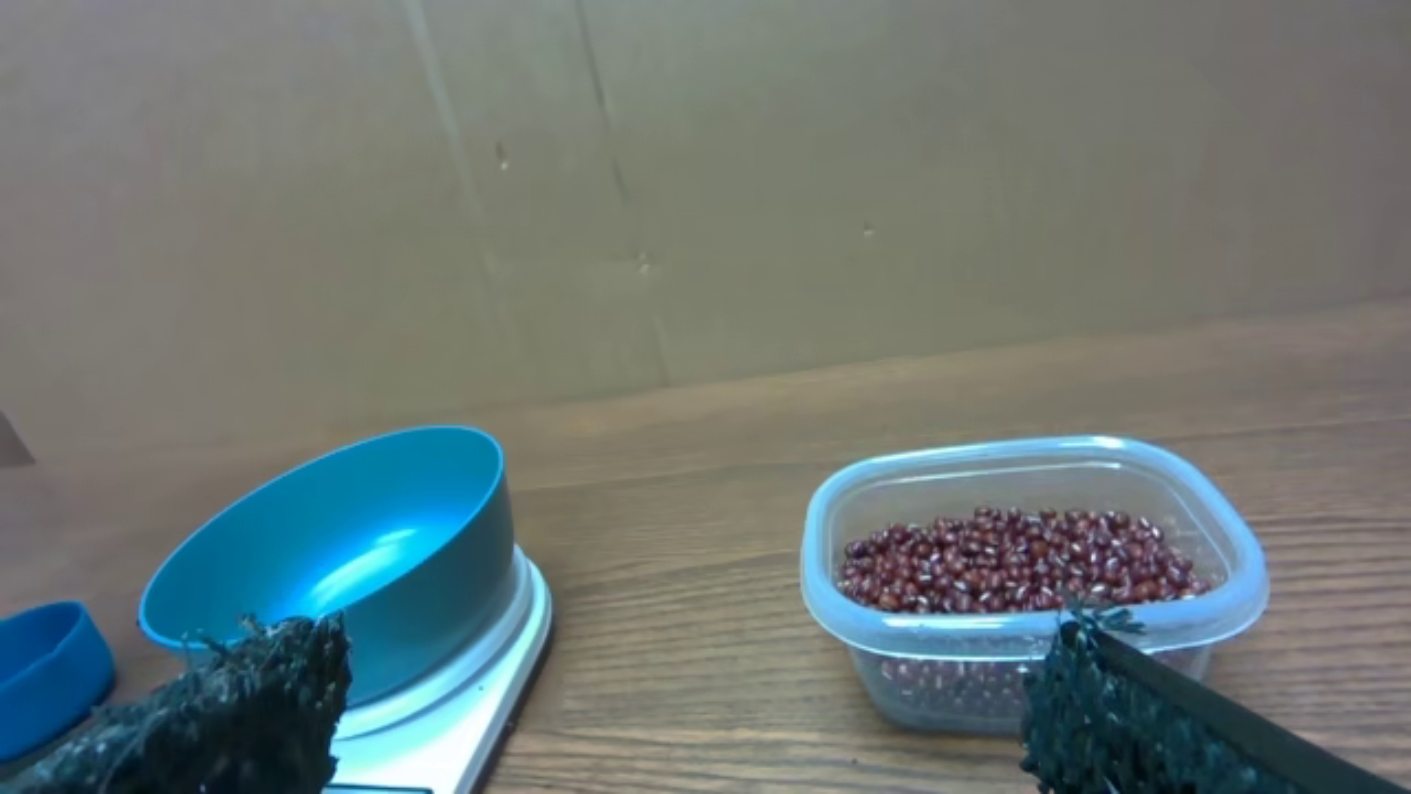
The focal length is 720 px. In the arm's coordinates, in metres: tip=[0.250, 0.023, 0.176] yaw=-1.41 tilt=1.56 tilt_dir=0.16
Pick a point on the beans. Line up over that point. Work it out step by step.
Beans: at (1019, 559)
Where the gripper would land: below the picture
Gap right in the picture ≈ 0.107 m
Gap up in the picture ≈ 0.171 m
Picture right, in the arm's axes = (cos(yaw), sin(yaw)) = (cos(-1.41), sin(-1.41)) = (0.160, -0.987)
Picture up, in the arm's axes = (-sin(yaw), cos(yaw)) = (0.987, 0.160)
Move = gap right × picture right + gap up × picture up = 0.107 × (0.160, -0.987) + 0.171 × (0.987, 0.160) = (0.186, -0.078) m
Target = tip + move = (0.250, 0.023) + (0.186, -0.078) = (0.436, -0.055) m
Distance to move = √(0.186² + (-0.078)²) = 0.202 m
Lined up to begin with (within 0.02 m)? 0.202 ≥ 0.02, so no
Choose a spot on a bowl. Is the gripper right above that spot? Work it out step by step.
Bowl: at (331, 561)
Where the gripper would land: below the picture
Gap right in the picture ≈ -0.245 m
Gap up in the picture ≈ 0.253 m
Picture right, in the arm's axes = (cos(yaw), sin(yaw)) = (cos(-1.41), sin(-1.41)) = (0.160, -0.987)
Picture up, in the arm's axes = (-sin(yaw), cos(yaw)) = (0.987, 0.160)
Move = gap right × picture right + gap up × picture up = -0.245 × (0.160, -0.987) + 0.253 × (0.987, 0.160) = (0.211, 0.282) m
Target = tip + move = (0.250, 0.023) + (0.211, 0.282) = (0.461, 0.305) m
Distance to move = √(0.211² + 0.282²) = 0.352 m
Lined up (within 0.02 m)? 0.352 ≥ 0.02, so no
